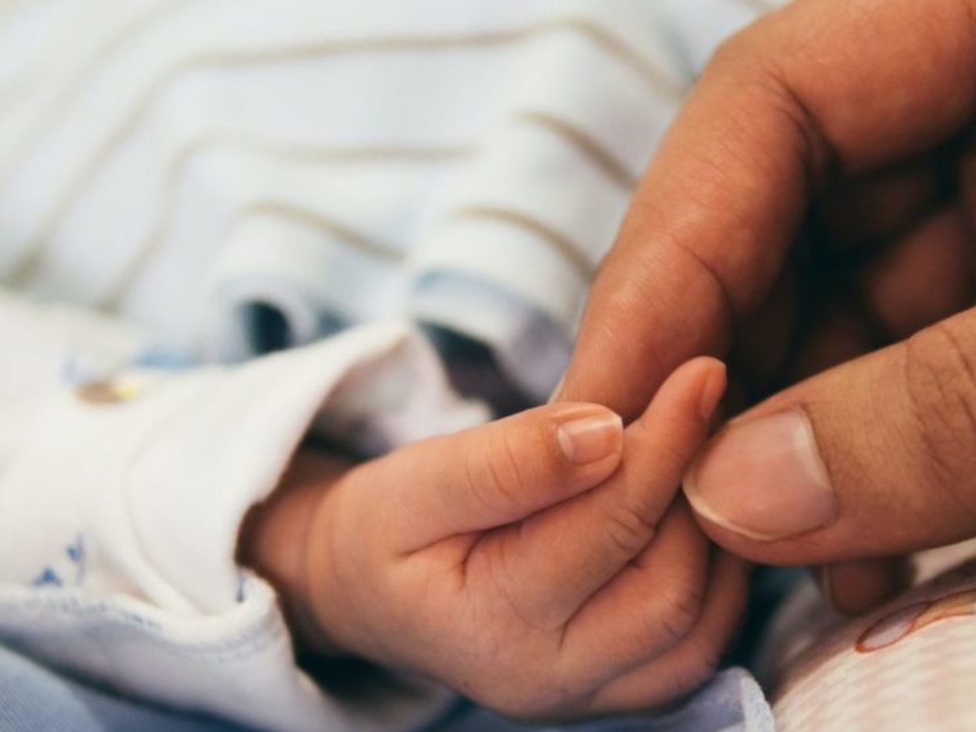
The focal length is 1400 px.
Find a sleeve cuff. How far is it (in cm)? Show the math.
Pixel: (176, 519)
Edge pixels: (19, 644), (440, 370)
Span in pixels = sqrt((440 - 19)^2 + (644 - 370)^2) = 502 px
Physical span ≈ 5.2 cm
Depth = focal length * physical span / span in pixels = 1400 * 5.2 / 502 = 14.5 cm
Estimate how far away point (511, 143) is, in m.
0.165
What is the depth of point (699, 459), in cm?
12.1
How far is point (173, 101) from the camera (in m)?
0.189
